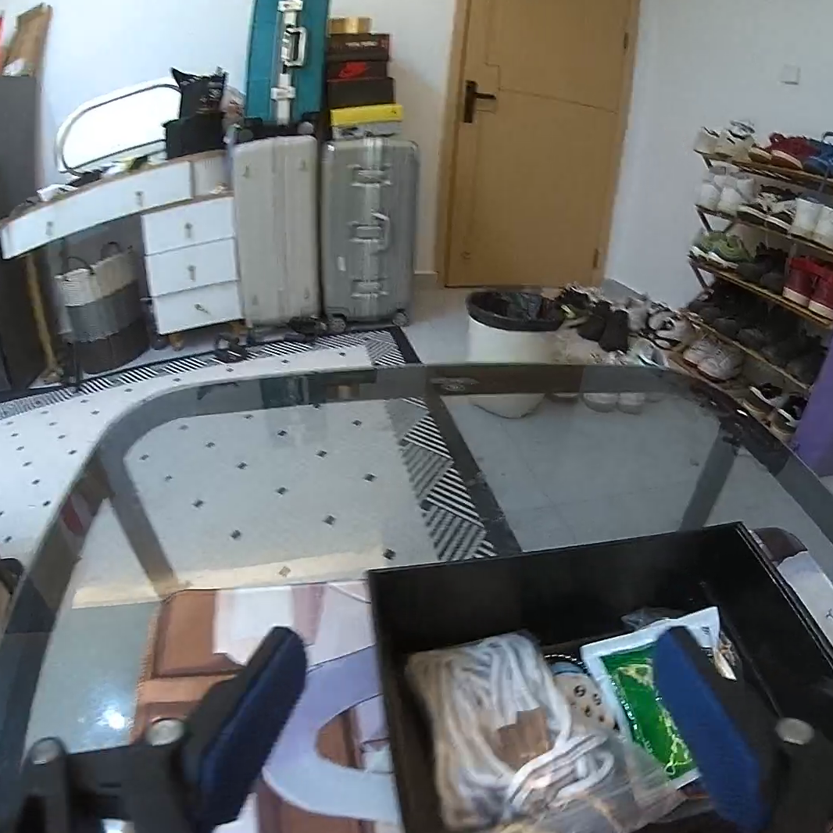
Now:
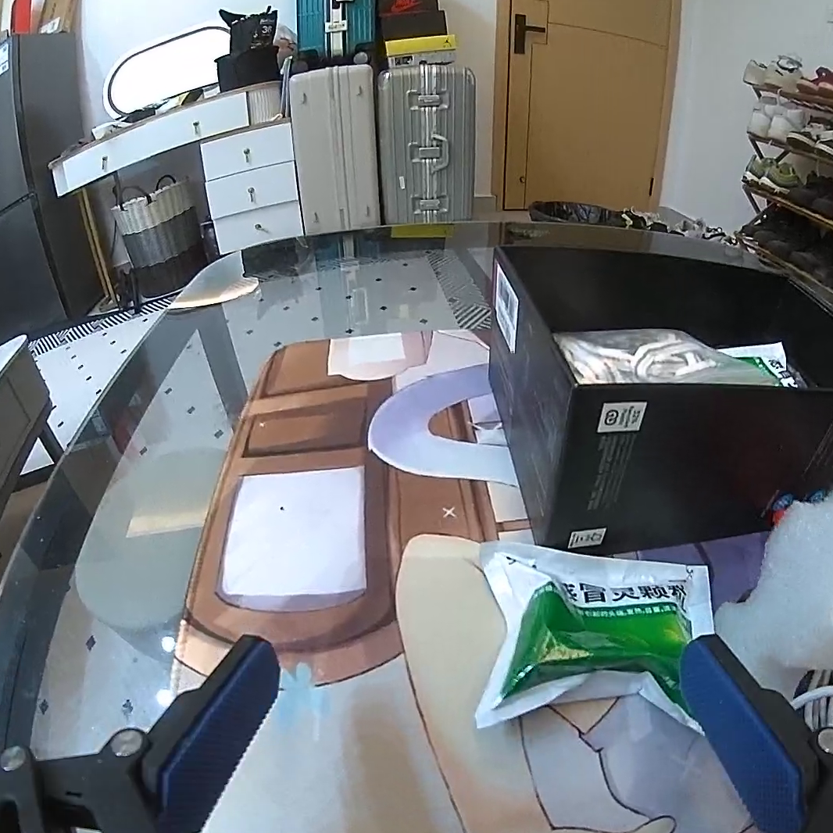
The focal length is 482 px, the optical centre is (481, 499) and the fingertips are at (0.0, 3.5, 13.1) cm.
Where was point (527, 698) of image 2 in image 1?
out of view
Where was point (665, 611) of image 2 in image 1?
out of view
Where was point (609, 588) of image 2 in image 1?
out of view
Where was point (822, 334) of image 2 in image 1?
[751, 582]
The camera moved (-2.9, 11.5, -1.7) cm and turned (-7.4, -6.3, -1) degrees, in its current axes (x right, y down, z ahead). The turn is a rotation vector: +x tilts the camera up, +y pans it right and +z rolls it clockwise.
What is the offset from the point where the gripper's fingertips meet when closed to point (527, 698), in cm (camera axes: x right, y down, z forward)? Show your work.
Match in image 1: out of view, so can't triangulate
Depth ≈ 12.5 cm
Right of the camera ≈ 1.3 cm
Down from the camera ≈ 5.5 cm
Offset = (right, down, depth) − fingertips = (1.3, 5.5, 12.5) − (0.0, 3.5, 13.1) = (1.3, 2.0, -0.6) cm
Would the fingertips close on that exact spot? no
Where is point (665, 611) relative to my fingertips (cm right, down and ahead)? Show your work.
Match in image 1: out of view, so can't triangulate
Depth ≈ 13.8 cm
Right of the camera ≈ 5.7 cm
Down from the camera ≈ 3.5 cm
Offset = (right, down, depth) − fingertips = (5.7, 3.5, 13.8) − (0.0, 3.5, 13.1) = (5.7, 0.0, 0.7) cm
Would the fingertips close on that exact spot? no
